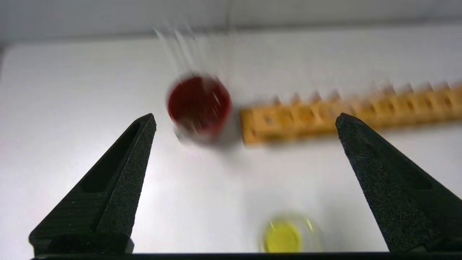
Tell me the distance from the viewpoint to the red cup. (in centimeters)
About 34.5 centimetres
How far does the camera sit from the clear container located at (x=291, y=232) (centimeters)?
About 34.6 centimetres
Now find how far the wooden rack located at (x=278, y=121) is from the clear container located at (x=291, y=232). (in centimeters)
About 17.2 centimetres
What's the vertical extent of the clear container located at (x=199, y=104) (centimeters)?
About 9.4 centimetres
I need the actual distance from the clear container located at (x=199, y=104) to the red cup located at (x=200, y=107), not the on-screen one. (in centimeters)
About 0.4 centimetres
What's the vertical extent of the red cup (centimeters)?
About 9.4 centimetres
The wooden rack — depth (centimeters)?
About 30.2 centimetres
